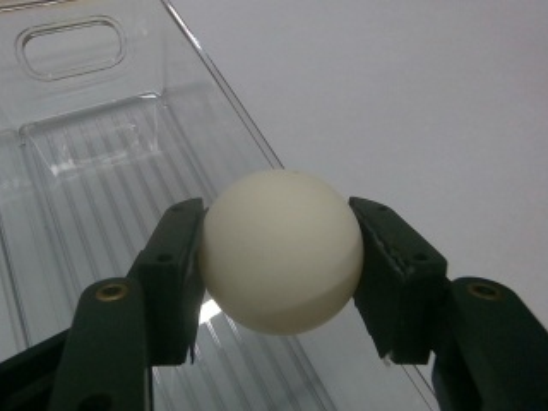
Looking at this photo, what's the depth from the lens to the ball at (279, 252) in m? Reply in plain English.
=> Around 0.069 metres.
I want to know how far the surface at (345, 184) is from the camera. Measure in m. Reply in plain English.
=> It's 0.239 metres away.
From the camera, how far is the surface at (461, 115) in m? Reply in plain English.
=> Close to 0.294 metres.
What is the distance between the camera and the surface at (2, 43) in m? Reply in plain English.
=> Roughly 0.170 metres from the viewpoint.
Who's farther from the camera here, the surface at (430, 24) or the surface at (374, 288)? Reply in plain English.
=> Looks like the surface at (430, 24).
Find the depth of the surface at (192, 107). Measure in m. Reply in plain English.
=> It's roughly 0.247 metres from the lens.
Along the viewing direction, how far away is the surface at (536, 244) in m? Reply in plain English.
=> It's 0.245 metres away.
